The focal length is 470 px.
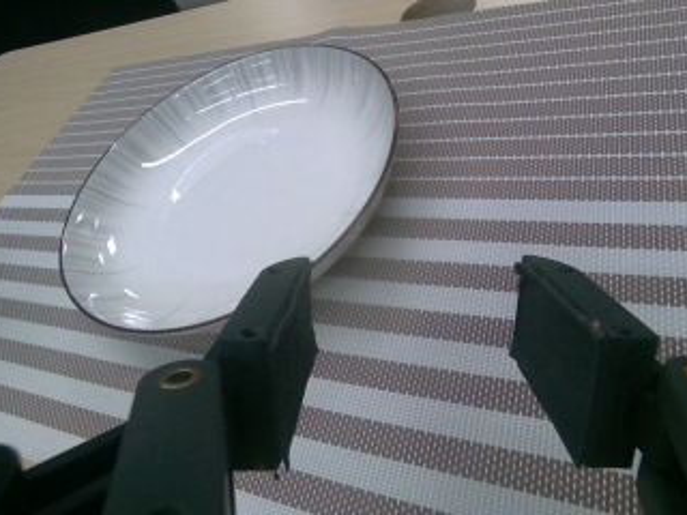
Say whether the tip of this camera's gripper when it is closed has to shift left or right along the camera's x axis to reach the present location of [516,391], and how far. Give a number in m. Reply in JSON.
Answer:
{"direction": "right", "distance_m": 0.043}

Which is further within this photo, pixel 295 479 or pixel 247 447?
pixel 295 479

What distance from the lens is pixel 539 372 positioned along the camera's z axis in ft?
0.284

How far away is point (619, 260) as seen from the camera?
0.167m

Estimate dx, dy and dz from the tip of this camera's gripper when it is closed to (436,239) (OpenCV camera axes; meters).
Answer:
(0.025, -0.015, 0.091)

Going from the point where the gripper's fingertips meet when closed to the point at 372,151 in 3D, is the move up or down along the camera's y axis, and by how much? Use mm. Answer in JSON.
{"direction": "up", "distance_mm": 59}

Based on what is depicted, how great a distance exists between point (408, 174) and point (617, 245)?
100mm

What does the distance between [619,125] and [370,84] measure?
12.0 centimetres

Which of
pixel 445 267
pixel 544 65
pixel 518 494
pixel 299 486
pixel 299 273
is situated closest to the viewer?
pixel 299 273

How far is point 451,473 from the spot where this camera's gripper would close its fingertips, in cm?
7.6

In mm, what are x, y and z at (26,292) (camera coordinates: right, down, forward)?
(-187, 21, 286)

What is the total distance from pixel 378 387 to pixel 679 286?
112mm

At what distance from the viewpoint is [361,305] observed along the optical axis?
197mm

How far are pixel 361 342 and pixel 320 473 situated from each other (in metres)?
0.050

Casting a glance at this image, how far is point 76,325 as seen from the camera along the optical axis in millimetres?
255

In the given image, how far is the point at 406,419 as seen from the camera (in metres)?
0.164

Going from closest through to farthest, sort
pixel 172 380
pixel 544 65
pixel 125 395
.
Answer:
1. pixel 172 380
2. pixel 125 395
3. pixel 544 65

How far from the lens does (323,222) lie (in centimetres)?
22.9

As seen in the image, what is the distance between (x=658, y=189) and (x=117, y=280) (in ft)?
0.813

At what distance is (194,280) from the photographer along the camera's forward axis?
239 millimetres

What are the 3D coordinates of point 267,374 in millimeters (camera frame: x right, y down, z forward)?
(-12, 18, 72)

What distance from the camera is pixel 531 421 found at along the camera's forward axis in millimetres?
149

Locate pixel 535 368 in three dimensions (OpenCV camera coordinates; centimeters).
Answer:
(3.7, 2.2, 8.8)

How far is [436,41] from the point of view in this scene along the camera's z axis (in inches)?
11.31

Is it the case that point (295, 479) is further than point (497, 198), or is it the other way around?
point (497, 198)

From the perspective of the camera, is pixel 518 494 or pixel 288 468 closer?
pixel 518 494

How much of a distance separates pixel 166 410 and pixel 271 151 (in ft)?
0.740
